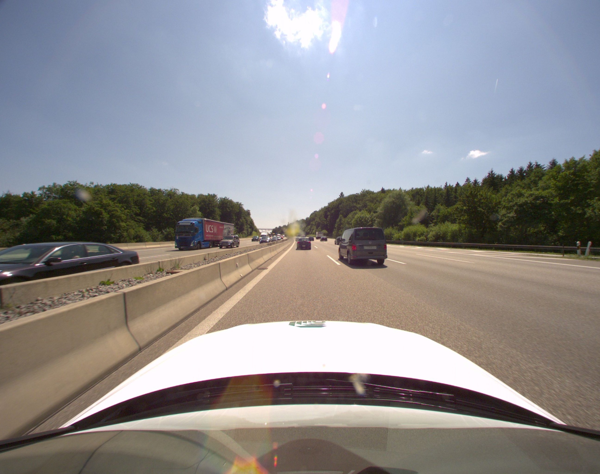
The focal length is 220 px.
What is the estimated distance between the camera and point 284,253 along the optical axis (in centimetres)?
2177

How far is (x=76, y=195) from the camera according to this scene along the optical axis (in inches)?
2845

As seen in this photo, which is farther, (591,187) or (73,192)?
(73,192)

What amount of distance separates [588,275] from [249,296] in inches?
463

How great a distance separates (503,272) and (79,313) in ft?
40.1

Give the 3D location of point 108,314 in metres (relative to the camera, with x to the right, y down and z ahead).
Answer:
(-2.39, 0.95, 2.75)

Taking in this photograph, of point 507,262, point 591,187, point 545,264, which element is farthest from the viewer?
point 591,187

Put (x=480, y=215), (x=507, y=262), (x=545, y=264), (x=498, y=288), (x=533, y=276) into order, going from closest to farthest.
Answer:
(x=498, y=288), (x=533, y=276), (x=545, y=264), (x=507, y=262), (x=480, y=215)

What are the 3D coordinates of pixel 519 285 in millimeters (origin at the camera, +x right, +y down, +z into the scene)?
(6362, 1438, 6630)

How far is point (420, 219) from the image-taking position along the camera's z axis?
68.2 meters

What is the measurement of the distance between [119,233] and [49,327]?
89153 millimetres

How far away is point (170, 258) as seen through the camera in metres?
7.25

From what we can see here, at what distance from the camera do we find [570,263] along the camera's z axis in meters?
11.5

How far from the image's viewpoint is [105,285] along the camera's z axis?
190 inches

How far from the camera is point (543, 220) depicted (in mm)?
29635

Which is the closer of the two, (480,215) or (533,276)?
(533,276)

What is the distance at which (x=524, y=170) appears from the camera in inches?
2499

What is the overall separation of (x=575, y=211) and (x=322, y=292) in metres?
34.7

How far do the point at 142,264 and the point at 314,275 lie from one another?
18.4 ft

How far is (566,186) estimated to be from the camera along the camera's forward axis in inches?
1038

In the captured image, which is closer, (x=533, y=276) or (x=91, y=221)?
(x=533, y=276)

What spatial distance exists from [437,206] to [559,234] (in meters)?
51.5

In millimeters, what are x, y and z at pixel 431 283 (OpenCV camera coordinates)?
(4012, 1481, 7054)
